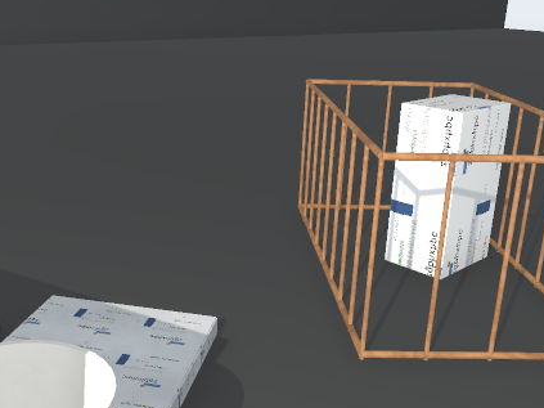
**Question:** Is the box near (427, 182) nearer the camera than the spot at pixel (472, 352) is?
**Answer:** no

**Question:** Please identify which of the spot at pixel (390, 174) and the spot at pixel (102, 337) is nearest the camera.
**Answer:** the spot at pixel (102, 337)

**Question:** Find the distance between the spot at pixel (226, 49) and the camera. (in centimeters)
**Answer:** around 280.3 cm

